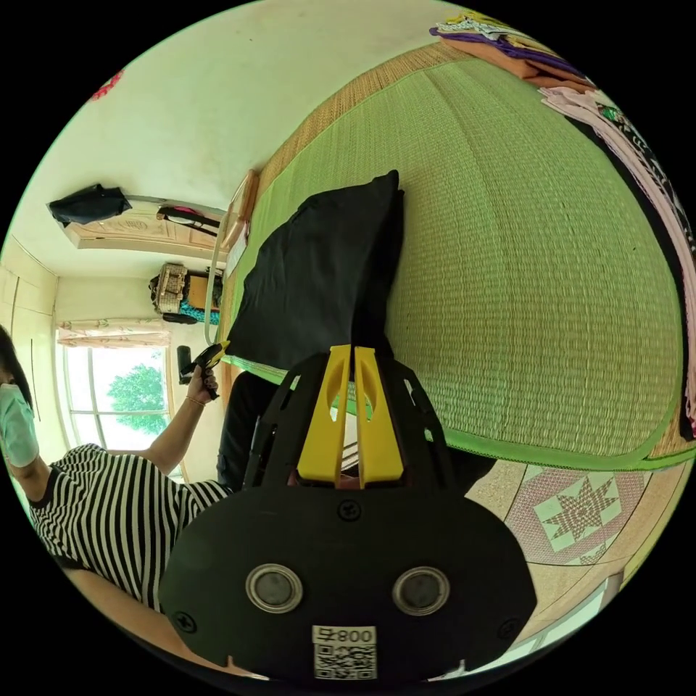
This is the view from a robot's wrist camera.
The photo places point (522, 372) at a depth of 17.3 cm.
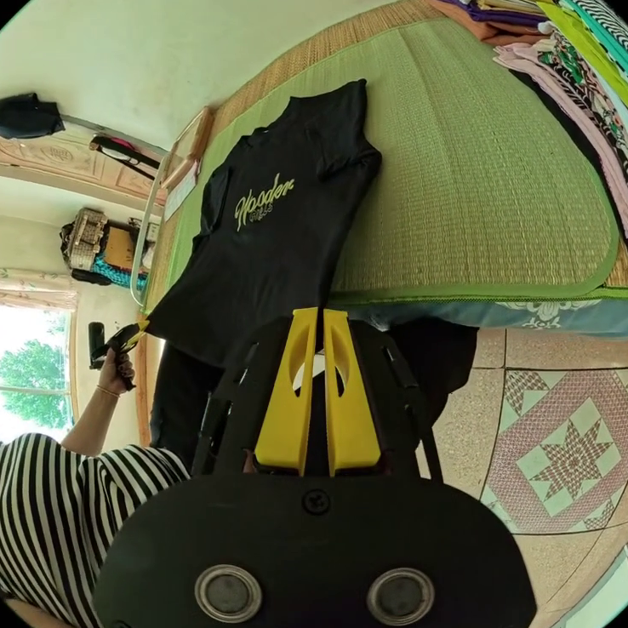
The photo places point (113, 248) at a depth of 229.9 cm.
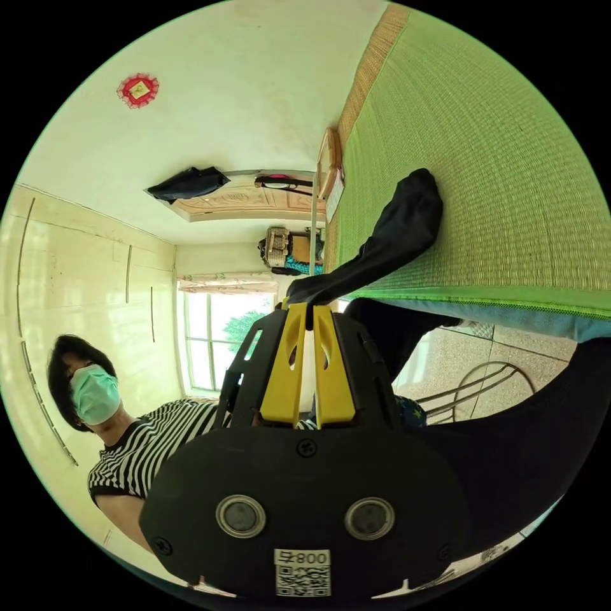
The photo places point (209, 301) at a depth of 405.5 cm.
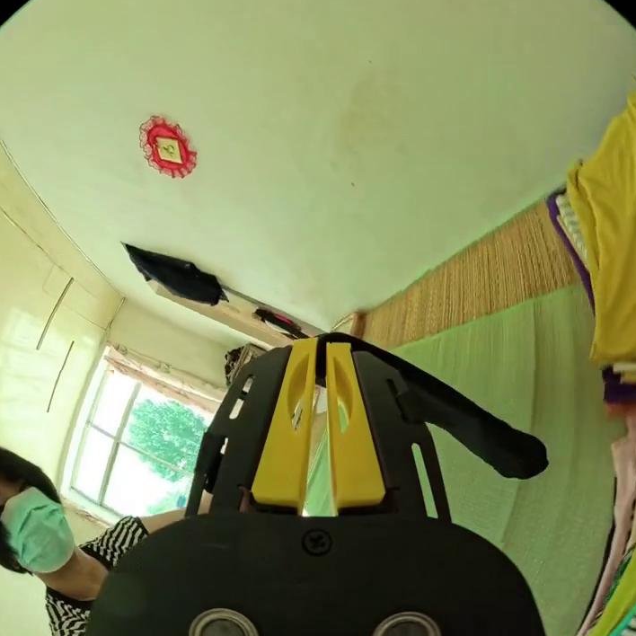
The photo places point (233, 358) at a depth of 354.0 cm.
